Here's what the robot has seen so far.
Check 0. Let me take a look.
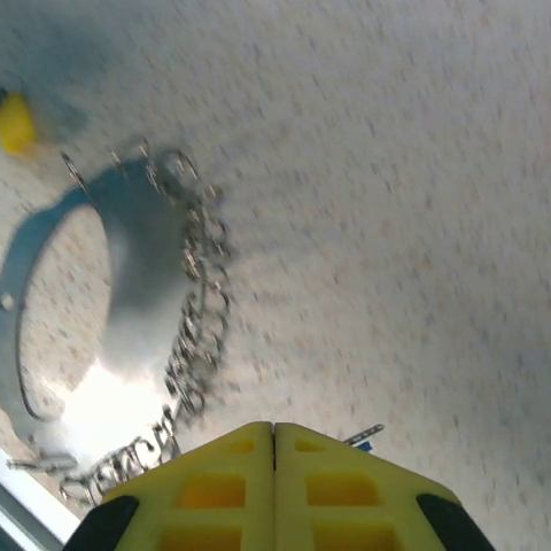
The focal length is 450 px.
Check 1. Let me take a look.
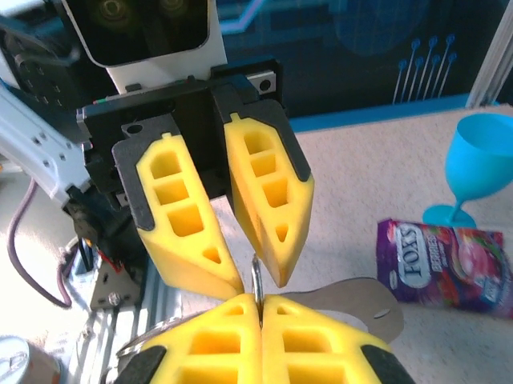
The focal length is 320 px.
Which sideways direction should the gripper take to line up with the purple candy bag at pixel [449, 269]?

right

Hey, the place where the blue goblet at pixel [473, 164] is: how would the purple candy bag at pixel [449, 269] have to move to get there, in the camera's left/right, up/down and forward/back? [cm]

0.5 to the right, 12.8 up, 3.6 back

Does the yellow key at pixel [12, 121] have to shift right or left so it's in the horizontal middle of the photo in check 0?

right

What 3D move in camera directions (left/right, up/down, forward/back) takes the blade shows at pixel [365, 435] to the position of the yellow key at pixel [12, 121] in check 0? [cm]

19.2 to the left, 16.3 up, 5.0 forward

